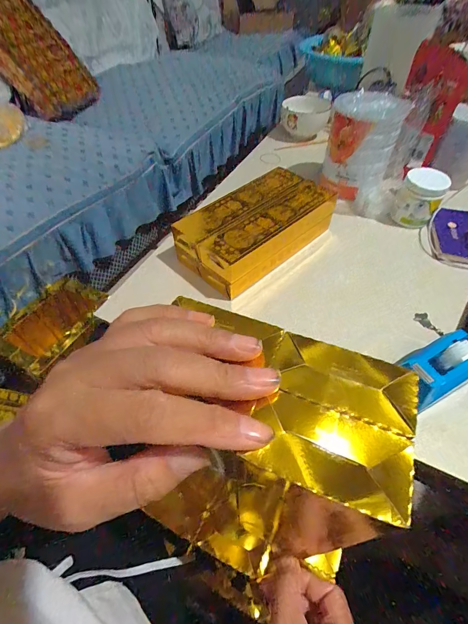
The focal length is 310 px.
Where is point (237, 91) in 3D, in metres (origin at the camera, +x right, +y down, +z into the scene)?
(0.016, -1.019, 1.432)

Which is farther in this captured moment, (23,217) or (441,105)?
(23,217)

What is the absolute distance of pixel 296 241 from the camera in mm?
539

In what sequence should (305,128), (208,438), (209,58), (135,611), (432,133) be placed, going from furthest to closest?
(209,58), (305,128), (432,133), (135,611), (208,438)

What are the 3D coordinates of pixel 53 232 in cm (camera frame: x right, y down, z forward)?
(-49.8, -22.0, 85.4)

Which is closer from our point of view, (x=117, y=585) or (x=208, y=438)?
(x=208, y=438)

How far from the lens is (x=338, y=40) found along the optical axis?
110.4cm

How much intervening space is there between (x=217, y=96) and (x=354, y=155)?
45.58 inches

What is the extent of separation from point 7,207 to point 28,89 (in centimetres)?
62.1

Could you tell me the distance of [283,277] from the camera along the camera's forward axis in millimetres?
516

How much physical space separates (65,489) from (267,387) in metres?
0.098

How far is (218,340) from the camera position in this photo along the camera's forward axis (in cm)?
15.0

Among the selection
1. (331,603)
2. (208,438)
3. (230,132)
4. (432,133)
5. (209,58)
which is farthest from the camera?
(230,132)

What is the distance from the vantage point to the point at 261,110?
1616 mm

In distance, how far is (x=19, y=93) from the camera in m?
1.183

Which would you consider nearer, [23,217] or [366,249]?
[366,249]

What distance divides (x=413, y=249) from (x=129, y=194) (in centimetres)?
88.2

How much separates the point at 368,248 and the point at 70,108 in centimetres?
126.9

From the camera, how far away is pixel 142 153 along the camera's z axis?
1076 mm

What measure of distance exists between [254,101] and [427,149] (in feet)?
3.950

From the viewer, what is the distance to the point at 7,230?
2.647ft

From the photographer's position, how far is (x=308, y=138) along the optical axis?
85.5 centimetres

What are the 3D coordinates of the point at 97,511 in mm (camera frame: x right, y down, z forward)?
(-59, 86, 133)
